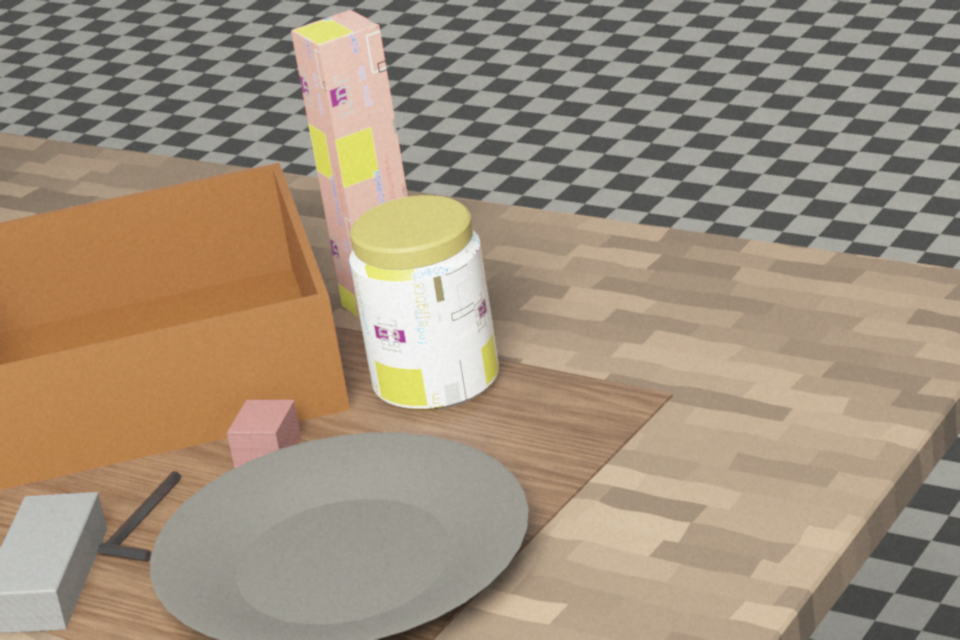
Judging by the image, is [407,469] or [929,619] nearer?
[407,469]

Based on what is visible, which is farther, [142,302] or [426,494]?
[142,302]

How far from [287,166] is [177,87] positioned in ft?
1.309

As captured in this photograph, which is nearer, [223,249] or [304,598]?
[304,598]

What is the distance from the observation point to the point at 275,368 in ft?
5.018

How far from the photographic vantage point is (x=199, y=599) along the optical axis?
1367 millimetres

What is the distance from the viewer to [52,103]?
3.864 metres

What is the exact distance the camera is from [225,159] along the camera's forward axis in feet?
11.764

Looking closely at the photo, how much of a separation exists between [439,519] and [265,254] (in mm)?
363

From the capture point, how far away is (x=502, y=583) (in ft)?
4.489

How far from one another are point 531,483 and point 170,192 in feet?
1.260

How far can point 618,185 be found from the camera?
10.938 ft

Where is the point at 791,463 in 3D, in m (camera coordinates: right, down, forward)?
(0.181, 0.083, 1.435)

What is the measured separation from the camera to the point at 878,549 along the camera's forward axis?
8.245 feet

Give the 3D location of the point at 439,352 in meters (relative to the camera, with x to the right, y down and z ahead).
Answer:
(-0.025, 0.020, 1.513)

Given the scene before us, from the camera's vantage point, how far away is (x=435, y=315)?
1.501m

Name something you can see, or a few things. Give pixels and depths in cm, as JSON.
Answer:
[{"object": "block", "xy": [48, 560], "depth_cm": 139.7}, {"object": "hex key", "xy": [134, 520], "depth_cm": 146.3}]

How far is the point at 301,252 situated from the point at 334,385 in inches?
3.86
